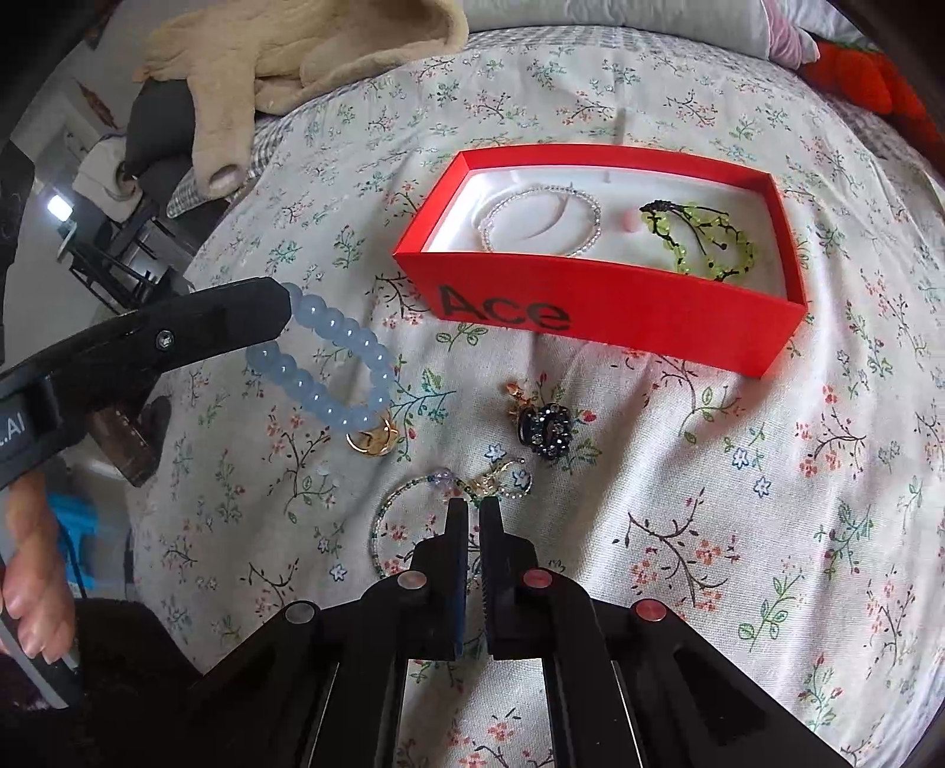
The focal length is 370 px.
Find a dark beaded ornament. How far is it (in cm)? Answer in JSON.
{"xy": [543, 428], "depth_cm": 15.1}
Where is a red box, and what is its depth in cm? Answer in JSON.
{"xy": [638, 308], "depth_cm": 13.1}
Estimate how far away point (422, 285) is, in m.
0.176
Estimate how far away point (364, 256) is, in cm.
24.0
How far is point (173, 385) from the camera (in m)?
0.273
